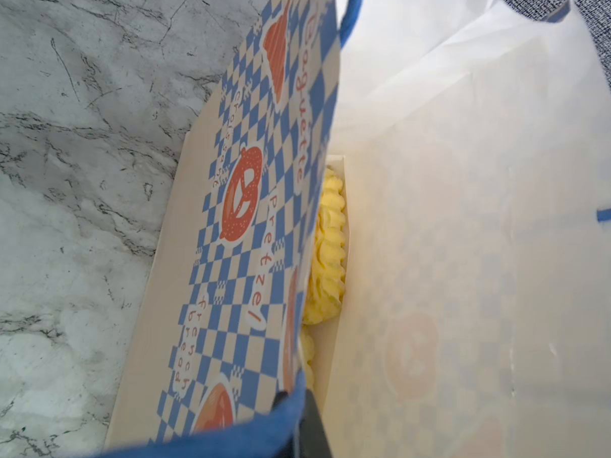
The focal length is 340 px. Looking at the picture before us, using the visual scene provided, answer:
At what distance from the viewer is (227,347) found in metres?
0.123

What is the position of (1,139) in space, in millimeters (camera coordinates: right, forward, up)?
(-243, 253, 67)

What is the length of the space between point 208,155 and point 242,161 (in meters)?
0.076

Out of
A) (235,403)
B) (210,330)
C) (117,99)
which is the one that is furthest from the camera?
(117,99)

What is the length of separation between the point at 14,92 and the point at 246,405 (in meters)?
0.326

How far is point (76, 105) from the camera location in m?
0.286

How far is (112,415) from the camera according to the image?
259 mm

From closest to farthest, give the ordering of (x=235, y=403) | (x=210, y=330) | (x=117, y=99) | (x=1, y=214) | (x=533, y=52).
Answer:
1. (x=235, y=403)
2. (x=210, y=330)
3. (x=533, y=52)
4. (x=1, y=214)
5. (x=117, y=99)

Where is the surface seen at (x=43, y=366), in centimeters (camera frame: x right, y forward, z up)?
(-19.6, 24.5, -9.5)

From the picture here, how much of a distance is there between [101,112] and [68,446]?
0.835 feet

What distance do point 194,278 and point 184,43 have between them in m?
0.283

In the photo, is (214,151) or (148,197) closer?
(214,151)

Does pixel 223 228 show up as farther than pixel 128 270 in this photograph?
No

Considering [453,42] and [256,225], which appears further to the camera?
[453,42]

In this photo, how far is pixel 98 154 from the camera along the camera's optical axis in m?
0.288

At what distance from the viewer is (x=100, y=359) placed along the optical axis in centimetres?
26.4

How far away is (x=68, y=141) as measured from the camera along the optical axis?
0.277 m

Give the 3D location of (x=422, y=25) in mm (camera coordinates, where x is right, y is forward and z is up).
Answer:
(59, 174, 98)

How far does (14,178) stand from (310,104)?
0.279 meters

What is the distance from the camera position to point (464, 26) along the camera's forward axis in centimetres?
17.2

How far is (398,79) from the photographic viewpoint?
0.225 m

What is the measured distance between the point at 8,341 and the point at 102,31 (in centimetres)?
26.5

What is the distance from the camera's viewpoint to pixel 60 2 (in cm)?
29.2
